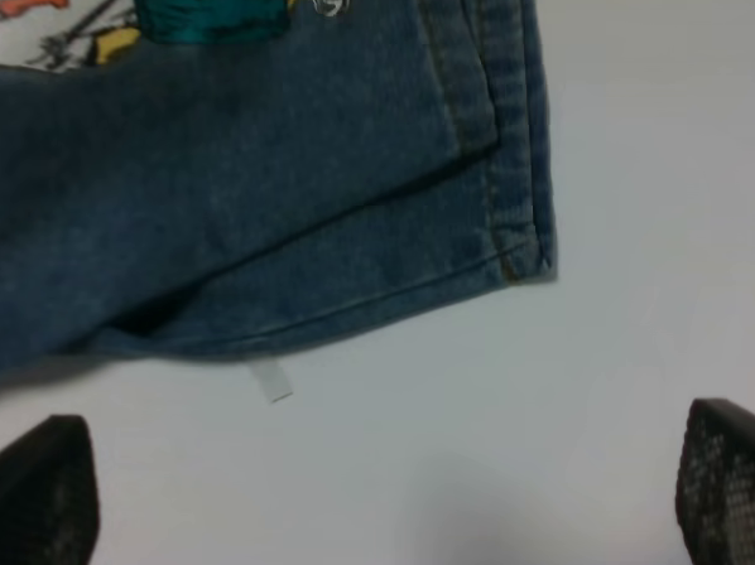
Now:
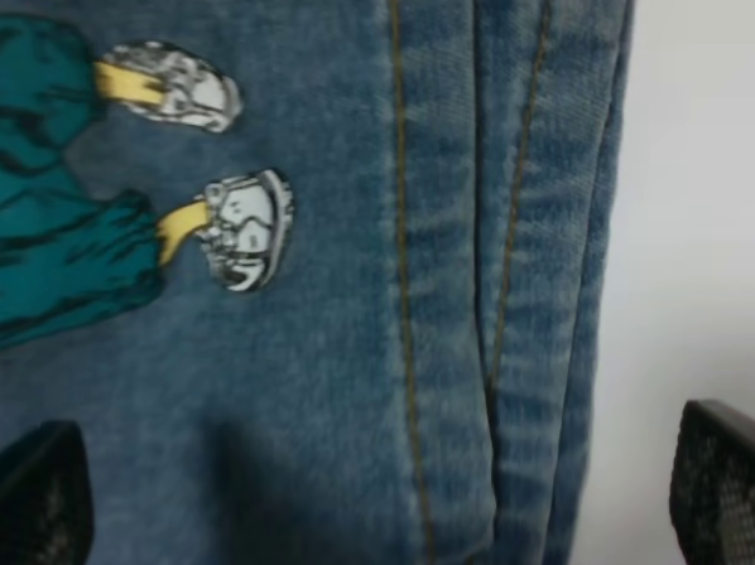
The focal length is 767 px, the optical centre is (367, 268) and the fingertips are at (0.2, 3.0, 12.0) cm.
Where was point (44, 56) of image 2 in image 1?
out of view
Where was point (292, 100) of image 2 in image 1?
out of view
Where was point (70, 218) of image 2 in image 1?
out of view
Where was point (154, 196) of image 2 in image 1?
out of view
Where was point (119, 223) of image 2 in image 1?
out of view
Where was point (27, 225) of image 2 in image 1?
out of view
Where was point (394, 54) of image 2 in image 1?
out of view
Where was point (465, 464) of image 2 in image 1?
[471, 85]
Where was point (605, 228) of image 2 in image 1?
out of view
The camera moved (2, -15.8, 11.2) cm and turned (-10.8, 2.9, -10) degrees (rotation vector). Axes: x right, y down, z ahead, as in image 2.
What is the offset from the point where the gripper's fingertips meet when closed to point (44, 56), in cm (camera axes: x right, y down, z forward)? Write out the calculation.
In image 1: out of view, so can't triangulate
Depth ≈ 14.3 cm
Right of the camera = (x - centre x) × depth / focal length = (44 - 367) × 14.3 / 767 = -6.0 cm
Down from the camera = (y - centre y) × depth / focal length = (56 - 268) × 14.3 / 767 = -4.0 cm
From the fingertips = (right, down, depth) - fingertips = (-6.0, -4.0, 14.3) - (0.2, 3.0, 12.0) = (-6.2, -7.0, 2.3) cm
Between the fingers? no
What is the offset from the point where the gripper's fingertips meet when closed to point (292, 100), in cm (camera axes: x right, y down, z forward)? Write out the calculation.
In image 1: out of view, so can't triangulate
Depth ≈ 15.7 cm
Right of the camera = (x - centre x) × depth / focal length = (292 - 367) × 15.7 / 767 = -1.5 cm
Down from the camera = (y - centre y) × depth / focal length = (100 - 268) × 15.7 / 767 = -3.4 cm
From the fingertips = (right, down, depth) - fingertips = (-1.5, -3.4, 15.7) - (0.2, 3.0, 12.0) = (-1.7, -6.4, 3.7) cm
Between the fingers? no
